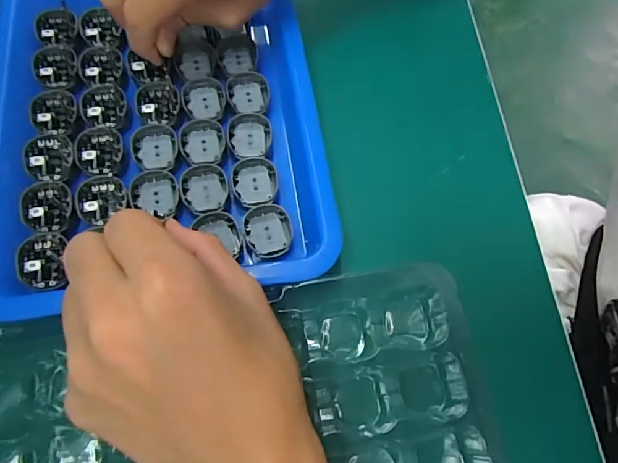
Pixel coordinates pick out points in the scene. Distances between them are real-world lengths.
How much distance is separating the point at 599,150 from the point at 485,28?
488 millimetres

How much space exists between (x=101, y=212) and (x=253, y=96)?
109mm

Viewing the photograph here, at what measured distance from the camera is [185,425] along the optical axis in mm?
149

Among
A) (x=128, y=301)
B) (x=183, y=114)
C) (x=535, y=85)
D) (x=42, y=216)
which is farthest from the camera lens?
(x=535, y=85)

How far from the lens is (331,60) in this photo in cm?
30.8

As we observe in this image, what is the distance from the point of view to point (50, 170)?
24.6cm

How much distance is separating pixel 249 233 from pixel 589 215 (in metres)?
0.279

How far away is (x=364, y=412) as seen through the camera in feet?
0.719

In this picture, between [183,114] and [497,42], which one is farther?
[497,42]

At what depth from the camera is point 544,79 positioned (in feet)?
4.310

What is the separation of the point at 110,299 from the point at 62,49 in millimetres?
203

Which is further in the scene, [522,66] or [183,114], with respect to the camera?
[522,66]

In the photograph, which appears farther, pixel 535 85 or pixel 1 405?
pixel 535 85

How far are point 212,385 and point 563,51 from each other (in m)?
1.566

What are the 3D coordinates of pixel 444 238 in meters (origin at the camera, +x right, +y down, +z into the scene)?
(0.076, 0.004, 0.255)

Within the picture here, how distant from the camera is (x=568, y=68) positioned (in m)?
1.344

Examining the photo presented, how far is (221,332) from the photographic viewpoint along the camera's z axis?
0.497 feet

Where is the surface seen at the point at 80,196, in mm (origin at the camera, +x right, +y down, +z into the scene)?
(-120, -18, 240)

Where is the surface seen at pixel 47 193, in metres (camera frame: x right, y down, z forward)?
(-0.137, -0.020, 0.241)

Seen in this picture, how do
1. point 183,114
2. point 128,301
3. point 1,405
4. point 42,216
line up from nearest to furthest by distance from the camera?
1. point 128,301
2. point 1,405
3. point 42,216
4. point 183,114

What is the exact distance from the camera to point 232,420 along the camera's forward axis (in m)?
0.151

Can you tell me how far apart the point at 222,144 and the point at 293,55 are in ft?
0.245

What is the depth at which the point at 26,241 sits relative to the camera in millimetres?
228
